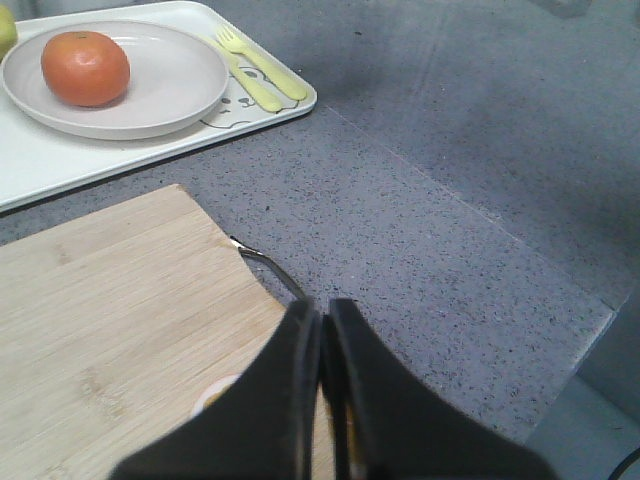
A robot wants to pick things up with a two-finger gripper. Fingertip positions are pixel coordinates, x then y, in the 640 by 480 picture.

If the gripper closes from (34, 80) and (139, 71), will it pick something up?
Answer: Yes

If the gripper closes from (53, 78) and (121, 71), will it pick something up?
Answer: No

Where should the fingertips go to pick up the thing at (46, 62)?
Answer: [[32, 79], [139, 69]]

